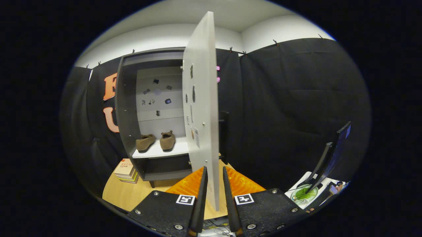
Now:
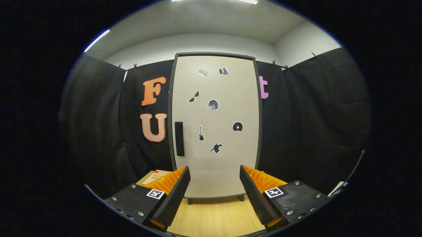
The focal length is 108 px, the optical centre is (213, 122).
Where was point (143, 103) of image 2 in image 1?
[104, 98]
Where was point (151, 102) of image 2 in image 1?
[111, 96]
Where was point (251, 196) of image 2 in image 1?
on the gripper
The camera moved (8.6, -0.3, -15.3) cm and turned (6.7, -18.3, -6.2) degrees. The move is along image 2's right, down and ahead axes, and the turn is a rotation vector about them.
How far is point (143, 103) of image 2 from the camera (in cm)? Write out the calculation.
In image 1: (104, 98)
Lens distortion: too large to triangulate
Estimated depth ~ 77.7 cm
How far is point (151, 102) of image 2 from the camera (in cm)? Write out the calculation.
In image 1: (111, 96)
Lens distortion: too large to triangulate
Estimated depth ~ 78.1 cm
